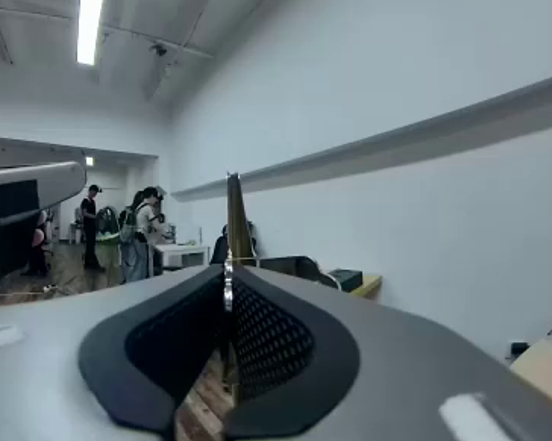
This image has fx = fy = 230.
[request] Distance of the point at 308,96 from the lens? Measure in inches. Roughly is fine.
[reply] About 55 in.
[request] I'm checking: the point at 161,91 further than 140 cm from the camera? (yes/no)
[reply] Yes.
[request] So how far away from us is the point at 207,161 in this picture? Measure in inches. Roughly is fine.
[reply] About 98 in.
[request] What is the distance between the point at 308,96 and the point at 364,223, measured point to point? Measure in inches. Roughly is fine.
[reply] About 35 in.
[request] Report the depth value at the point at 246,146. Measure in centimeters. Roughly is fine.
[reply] About 193 cm.
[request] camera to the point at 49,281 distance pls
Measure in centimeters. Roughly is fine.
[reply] About 273 cm.
